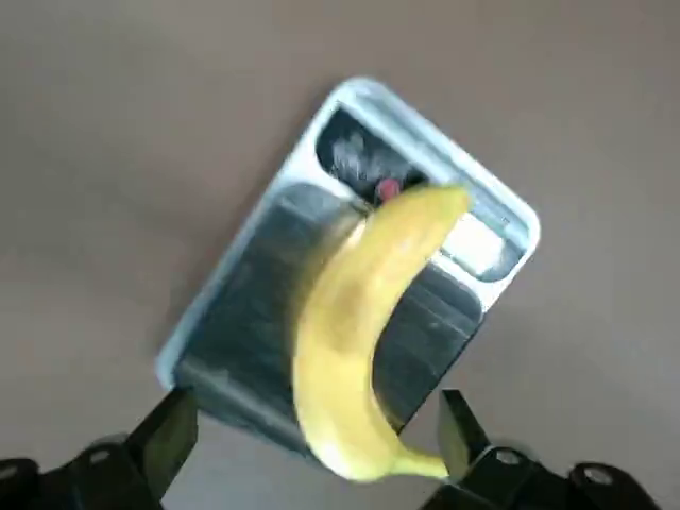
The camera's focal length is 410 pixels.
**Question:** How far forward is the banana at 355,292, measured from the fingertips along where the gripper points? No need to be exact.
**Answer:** 2 in

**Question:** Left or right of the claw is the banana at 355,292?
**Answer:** right

